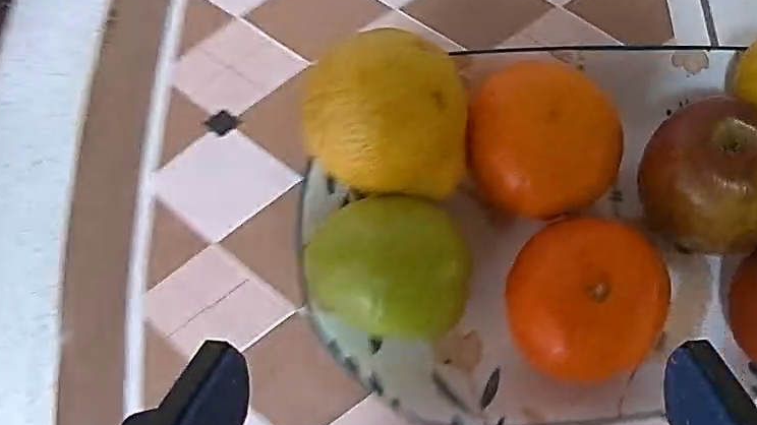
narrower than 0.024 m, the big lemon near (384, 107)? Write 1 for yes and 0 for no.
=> 0
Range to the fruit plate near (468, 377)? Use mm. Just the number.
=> 243
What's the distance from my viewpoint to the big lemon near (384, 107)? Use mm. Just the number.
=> 208
